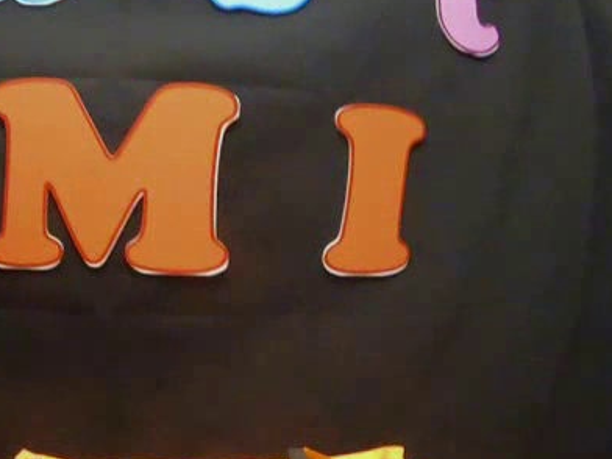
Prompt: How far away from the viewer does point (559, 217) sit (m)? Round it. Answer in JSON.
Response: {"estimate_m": 1.07}

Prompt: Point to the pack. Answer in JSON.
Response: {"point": null}

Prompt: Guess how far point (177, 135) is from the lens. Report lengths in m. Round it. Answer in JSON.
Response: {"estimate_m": 0.74}

